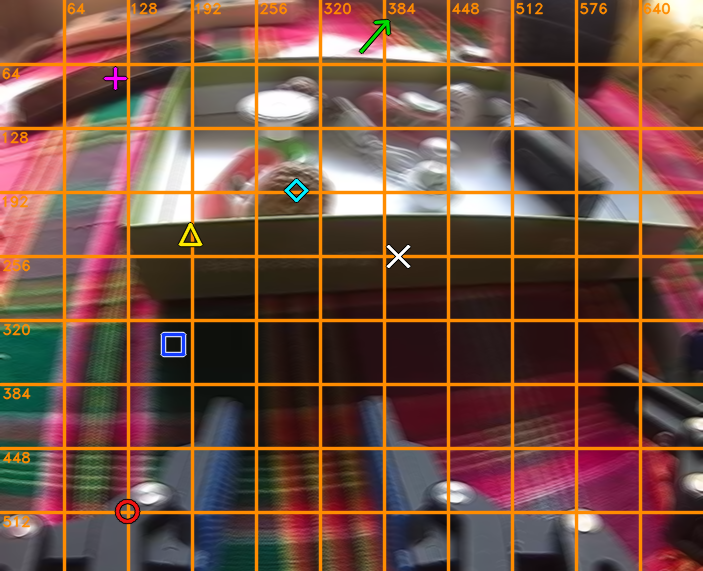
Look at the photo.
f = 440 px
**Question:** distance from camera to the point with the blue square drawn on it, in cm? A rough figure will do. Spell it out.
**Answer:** fourteen centimetres

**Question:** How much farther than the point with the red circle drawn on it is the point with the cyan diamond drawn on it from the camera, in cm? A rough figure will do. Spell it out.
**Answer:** nine centimetres

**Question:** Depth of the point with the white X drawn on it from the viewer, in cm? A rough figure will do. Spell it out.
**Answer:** fifteen centimetres

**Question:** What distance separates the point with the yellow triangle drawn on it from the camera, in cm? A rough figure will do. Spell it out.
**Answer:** twelve centimetres

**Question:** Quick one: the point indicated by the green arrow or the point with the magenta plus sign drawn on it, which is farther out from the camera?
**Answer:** the point indicated by the green arrow

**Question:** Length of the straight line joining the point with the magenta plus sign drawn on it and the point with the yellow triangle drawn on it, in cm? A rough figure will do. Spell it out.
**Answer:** twenty-two centimetres

